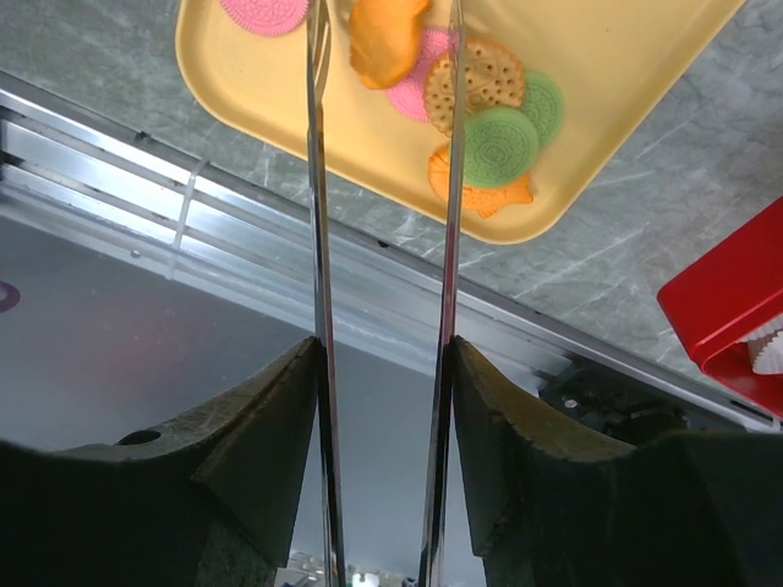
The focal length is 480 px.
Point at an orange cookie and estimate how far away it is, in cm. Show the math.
Position in the image: (387, 27)
Edge pixels: (350, 44), (420, 44)
Size in the image = 420 - 350 = 70 px
True size ~ 3.2 cm
Depth = focal length * true size / size in the image = 480 * 3.2 / 70 = 21.9 cm
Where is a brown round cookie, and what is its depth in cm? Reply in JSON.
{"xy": [493, 67], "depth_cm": 22.0}
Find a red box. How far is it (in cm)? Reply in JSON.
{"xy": [727, 294], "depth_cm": 28.6}
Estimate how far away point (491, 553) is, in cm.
8.5
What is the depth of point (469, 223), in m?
0.29
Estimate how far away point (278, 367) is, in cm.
11.9
